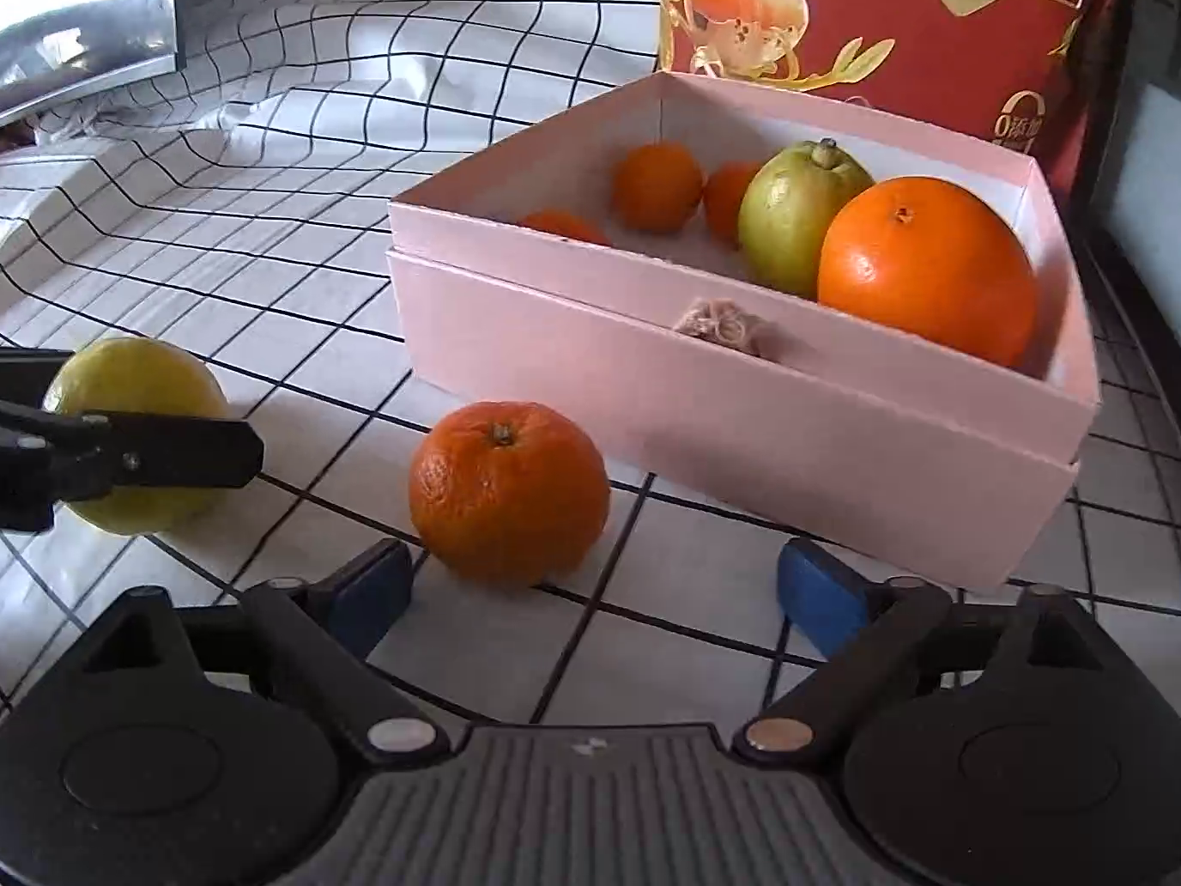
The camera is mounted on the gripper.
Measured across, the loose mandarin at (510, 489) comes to 4.6 centimetres.
